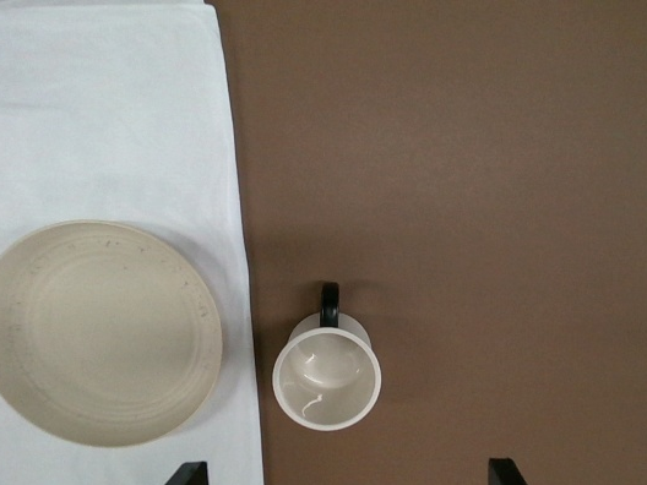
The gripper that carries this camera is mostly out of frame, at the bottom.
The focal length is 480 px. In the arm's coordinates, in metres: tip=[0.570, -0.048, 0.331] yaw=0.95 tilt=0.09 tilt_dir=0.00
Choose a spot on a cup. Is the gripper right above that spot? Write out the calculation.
Cup: pixel (326, 368)
Where the gripper would land: (349, 294)
Gap right in the picture ≈ -0.026 m
Gap up in the picture ≈ -0.077 m
Picture right, in the arm's axes = (cos(yaw), sin(yaw)) = (cos(0.95), sin(0.95)) = (0.582, 0.813)
Picture up, in the arm's axes = (-sin(yaw), cos(yaw)) = (-0.813, 0.582)
Move = gap right × picture right + gap up × picture up = -0.026 × (0.582, 0.813) + (-0.077) × (-0.813, 0.582) = (0.047, -0.066) m
Target = tip + move = (0.570, -0.048) + (0.047, -0.066) = (0.617, -0.114) m
Distance to move = √(0.047² + (-0.066)²) = 0.081 m
Lined up (within 0.02 m)? 0.081 ≥ 0.02, so no
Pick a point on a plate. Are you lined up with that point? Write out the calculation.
Plate: pixel (103, 327)
Where the gripper would land: (349, 294)
Gap right in the picture ≈ -0.245 m
Gap up in the picture ≈ -0.027 m
Picture right, in the arm's axes = (cos(yaw), sin(yaw)) = (cos(0.95), sin(0.95)) = (0.582, 0.813)
Picture up, in the arm's axes = (-sin(yaw), cos(yaw)) = (-0.813, 0.582)
Move = gap right × picture right + gap up × picture up = -0.245 × (0.582, 0.813) + (-0.027) × (-0.813, 0.582) = (-0.121, -0.215) m
Target = tip + move = (0.570, -0.048) + (-0.121, -0.215) = (0.449, -0.263) m
Distance to move = √((-0.121)² + (-0.215)²) = 0.247 m
Lined up (within 0.02 m)? 0.247 ≥ 0.02, so no
